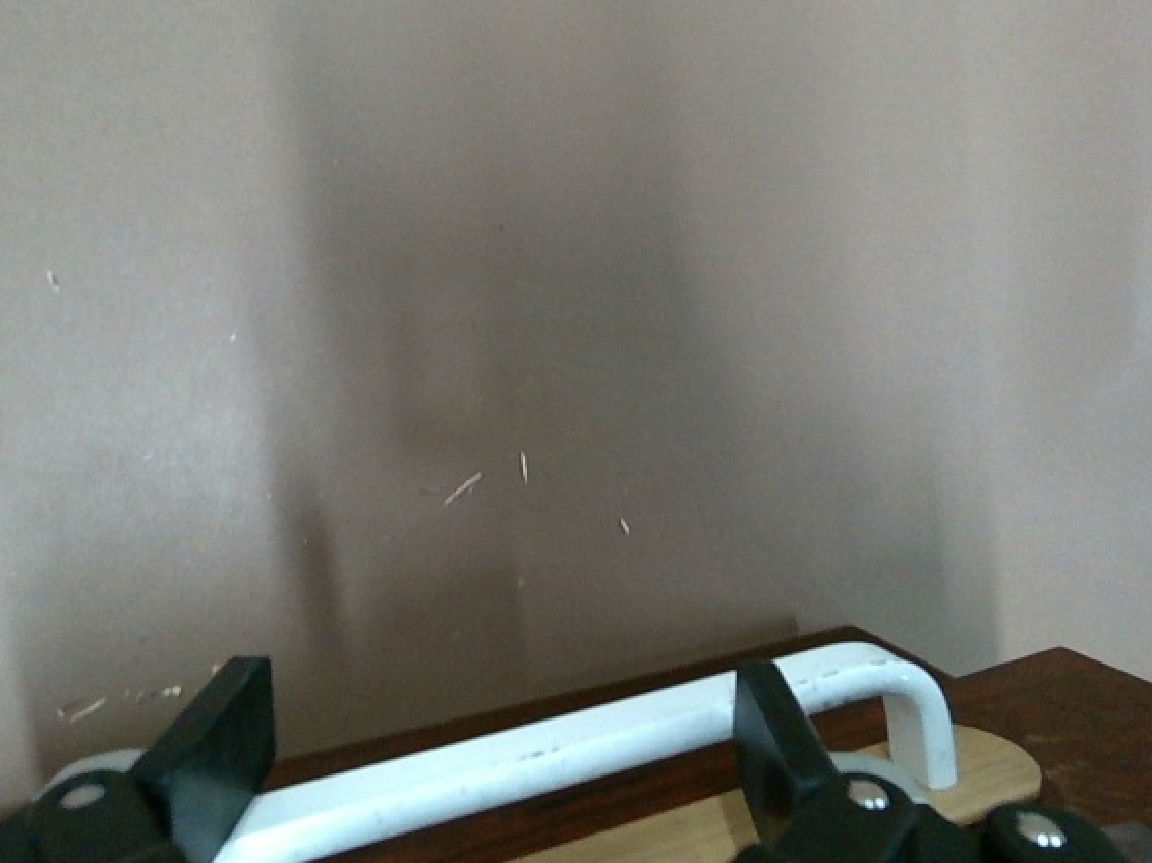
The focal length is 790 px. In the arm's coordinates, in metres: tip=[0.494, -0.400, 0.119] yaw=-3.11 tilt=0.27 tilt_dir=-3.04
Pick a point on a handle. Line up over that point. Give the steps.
Handle: at (568, 752)
Spot straight below the gripper: (432, 531)
Gap right in the image ≈ 0.010 m
Gap up in the image ≈ -0.011 m
Image right, in the arm's axes = (cos(yaw), sin(yaw)) = (cos(-3.11), sin(-3.11)) = (-1.000, -0.032)
Image up, in the arm's axes = (-sin(yaw), cos(yaw)) = (0.032, -1.000)
Move = gap right × image right + gap up × image up = 0.010 × (-1.000, -0.032) + (-0.011) × (0.032, -1.000) = (-0.010, 0.011) m
Target = tip + move = (0.494, -0.400) + (-0.010, 0.011) = (0.484, -0.389) m
Distance to move = √((-0.010)² + 0.011²) = 0.015 m
Already lined up (within 0.02 m)? 0.015 < 0.02, so yes
